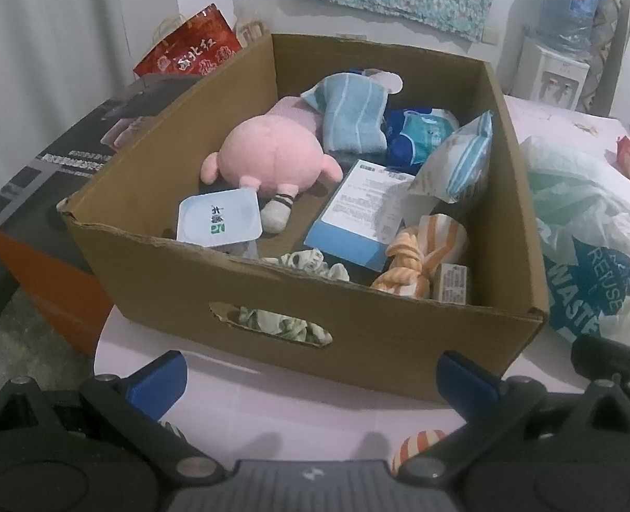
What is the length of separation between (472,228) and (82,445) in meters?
0.313

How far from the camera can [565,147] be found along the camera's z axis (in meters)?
0.282

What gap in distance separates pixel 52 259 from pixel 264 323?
13.79 inches

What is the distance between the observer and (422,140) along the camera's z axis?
38.3cm

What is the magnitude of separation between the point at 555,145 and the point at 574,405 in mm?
295

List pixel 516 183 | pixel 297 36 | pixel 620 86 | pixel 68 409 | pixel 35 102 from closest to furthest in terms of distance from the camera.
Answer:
pixel 68 409
pixel 516 183
pixel 297 36
pixel 35 102
pixel 620 86

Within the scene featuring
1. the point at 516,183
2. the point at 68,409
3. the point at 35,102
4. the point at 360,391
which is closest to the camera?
the point at 68,409

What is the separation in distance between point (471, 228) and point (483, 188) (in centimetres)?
4.2

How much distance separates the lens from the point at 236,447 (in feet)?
0.771

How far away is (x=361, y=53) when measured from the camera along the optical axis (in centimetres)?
45.0

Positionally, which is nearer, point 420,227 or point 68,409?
point 68,409

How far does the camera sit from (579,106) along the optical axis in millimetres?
1441

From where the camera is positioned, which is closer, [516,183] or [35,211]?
[516,183]

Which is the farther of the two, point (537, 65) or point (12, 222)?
point (537, 65)

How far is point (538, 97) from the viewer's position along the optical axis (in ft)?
4.759

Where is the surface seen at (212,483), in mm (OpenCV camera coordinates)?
(-17, 39, 56)

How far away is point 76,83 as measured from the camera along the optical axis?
116.9cm

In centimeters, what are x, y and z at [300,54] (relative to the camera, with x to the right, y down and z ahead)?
(-1.9, -27.1, 46.9)

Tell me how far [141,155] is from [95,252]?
9.0cm

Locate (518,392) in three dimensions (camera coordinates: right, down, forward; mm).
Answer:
(52, 34, 84)

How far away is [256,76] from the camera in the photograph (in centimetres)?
43.8

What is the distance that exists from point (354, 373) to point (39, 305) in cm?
72.1

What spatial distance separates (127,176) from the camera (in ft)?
0.865
